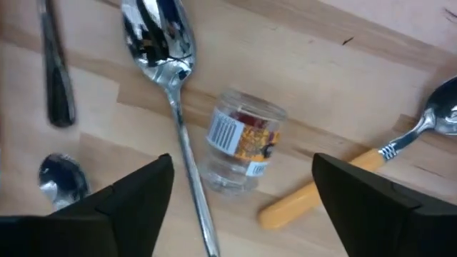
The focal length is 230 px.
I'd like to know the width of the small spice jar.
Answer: The real width of the small spice jar is roughly 1.5 inches.
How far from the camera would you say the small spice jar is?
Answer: In camera coordinates, the small spice jar has a depth of 4.8 inches.
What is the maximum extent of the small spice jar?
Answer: The real-world length of the small spice jar comes to approximately 2.5 inches.
